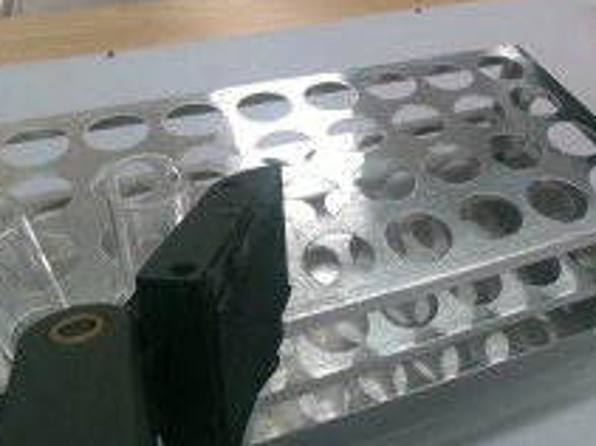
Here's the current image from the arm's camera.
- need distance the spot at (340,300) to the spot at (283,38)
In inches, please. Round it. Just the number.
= 11
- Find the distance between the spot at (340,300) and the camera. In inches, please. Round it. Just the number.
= 6
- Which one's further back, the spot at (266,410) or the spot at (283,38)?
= spot at (283,38)
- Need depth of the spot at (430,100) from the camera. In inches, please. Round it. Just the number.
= 8
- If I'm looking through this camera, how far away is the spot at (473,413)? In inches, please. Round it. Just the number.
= 8
